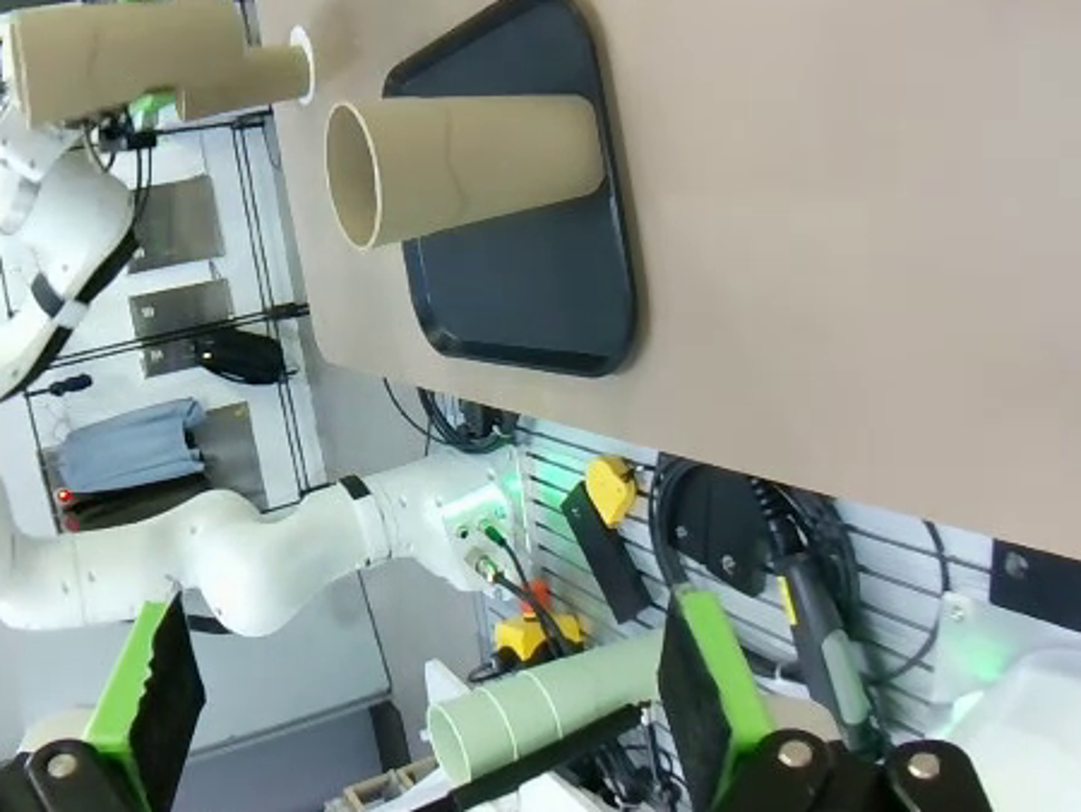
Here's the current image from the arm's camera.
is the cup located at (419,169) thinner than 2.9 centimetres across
No

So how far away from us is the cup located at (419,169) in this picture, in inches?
18.0 inches or so.

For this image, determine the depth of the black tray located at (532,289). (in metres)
Roughly 0.644 metres from the viewpoint.

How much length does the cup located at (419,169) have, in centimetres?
16.7 centimetres end to end.

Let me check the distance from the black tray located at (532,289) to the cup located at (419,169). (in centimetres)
Around 21.1 centimetres, point to point.

